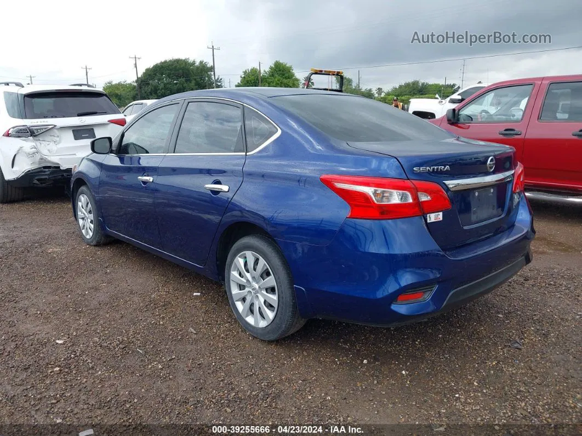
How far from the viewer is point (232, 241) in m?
3.21

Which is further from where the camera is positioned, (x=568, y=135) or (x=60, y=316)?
(x=568, y=135)

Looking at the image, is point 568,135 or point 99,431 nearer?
point 99,431

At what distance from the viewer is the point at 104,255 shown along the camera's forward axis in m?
4.86

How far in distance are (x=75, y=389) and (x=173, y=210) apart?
54.3 inches

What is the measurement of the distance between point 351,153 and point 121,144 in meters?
2.67

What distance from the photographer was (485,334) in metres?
3.15

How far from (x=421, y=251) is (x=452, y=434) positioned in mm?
851

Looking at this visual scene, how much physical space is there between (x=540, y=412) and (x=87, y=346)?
102 inches

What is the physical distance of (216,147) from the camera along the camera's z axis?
132 inches

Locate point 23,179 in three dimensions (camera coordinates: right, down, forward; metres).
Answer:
(-3.82, -0.55, 6.93)

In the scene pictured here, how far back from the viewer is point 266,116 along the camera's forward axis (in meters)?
3.07

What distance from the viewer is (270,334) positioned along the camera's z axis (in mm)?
2951

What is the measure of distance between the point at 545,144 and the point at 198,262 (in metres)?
4.56

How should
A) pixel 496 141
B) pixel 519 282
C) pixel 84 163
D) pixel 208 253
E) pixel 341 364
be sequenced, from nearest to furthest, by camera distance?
pixel 341 364 < pixel 208 253 < pixel 519 282 < pixel 84 163 < pixel 496 141

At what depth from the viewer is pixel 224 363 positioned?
2848mm

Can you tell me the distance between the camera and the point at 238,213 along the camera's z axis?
9.68ft

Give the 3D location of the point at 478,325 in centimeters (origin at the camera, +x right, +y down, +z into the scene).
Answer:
(126, 72, 327)

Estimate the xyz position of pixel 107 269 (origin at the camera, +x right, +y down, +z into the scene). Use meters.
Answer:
(-1.70, 0.48, 4.47)

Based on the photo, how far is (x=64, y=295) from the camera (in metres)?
3.86

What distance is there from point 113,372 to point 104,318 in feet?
2.53

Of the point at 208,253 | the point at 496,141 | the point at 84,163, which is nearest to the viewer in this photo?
the point at 208,253

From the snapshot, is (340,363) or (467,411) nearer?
(467,411)
